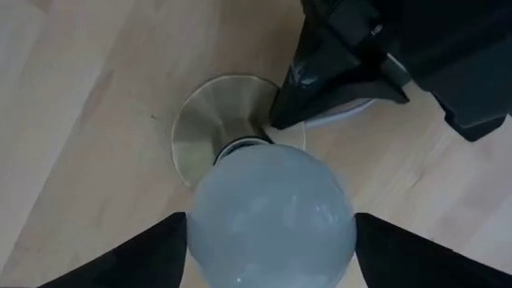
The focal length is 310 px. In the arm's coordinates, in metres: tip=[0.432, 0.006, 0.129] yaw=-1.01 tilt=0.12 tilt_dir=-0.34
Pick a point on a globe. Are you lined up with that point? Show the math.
Globe: at (271, 231)
Going straight down, the gripper lands at: (269, 222)
Offset right in the image ≈ -0.002 m
Offset up in the image ≈ 0.002 m
Image right, in the arm's axes = (cos(yaw), sin(yaw)) = (cos(-1.01), sin(-1.01)) = (0.532, -0.847)
Image up, in the arm's axes = (-sin(yaw), cos(yaw)) = (0.847, 0.532)
Move = offset right × image right + offset up × image up = -0.002 × (0.532, -0.847) + 0.002 × (0.847, 0.532) = (0.001, 0.003) m
Target = tip + move = (0.432, 0.006) + (0.001, 0.003) = (0.433, 0.009) m
Length of the move = √(0.001² + 0.003²) = 0.003 m
Lined up (within 0.02 m)? 0.003 < 0.02, so yes
